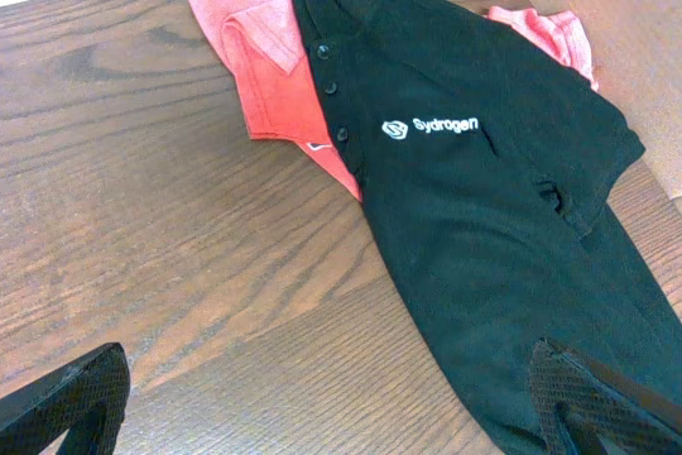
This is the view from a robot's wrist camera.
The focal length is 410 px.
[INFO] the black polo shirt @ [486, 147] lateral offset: right: 5 inches
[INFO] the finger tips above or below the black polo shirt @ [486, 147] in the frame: below
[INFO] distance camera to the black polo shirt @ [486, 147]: 14 inches
